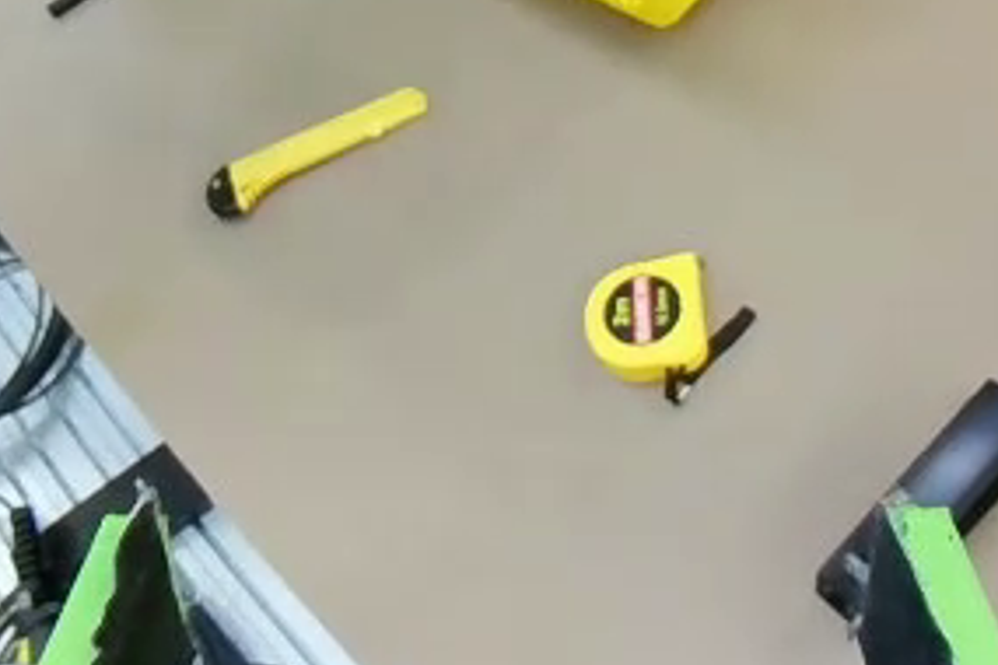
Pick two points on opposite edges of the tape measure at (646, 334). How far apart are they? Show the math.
Actual span ≈ 6.5 cm
Edges: (614, 372), (701, 272)
Span in pixels = sqrt((701 - 614)^2 + (372 - 272)^2) = 133 px
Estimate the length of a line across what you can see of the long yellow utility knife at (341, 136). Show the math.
Actual span ≈ 14.3 cm
Edges: (212, 201), (425, 95)
Span in pixels = sqrt((425 - 212)^2 + (201 - 95)^2) = 238 px
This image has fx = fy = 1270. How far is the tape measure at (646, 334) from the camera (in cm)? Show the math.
Distance = focal length * actual span / span in pixels = 1270 * 6.5 / 133 = 62.1 cm
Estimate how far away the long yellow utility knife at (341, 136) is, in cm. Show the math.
Distance = focal length * actual span / span in pixels = 1270 * 14.3 / 238 = 76.3 cm
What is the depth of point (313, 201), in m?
0.744
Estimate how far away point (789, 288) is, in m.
0.616
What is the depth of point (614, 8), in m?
0.760
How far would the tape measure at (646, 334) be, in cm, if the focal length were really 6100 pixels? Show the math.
Distance = focal length * actual span / span in pixels = 6100 * 6.5 / 133 = 298.1 cm
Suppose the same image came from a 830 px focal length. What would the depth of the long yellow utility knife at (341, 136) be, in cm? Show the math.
Distance = focal length * actual span / span in pixels = 830 * 14.3 / 238 = 49.9 cm
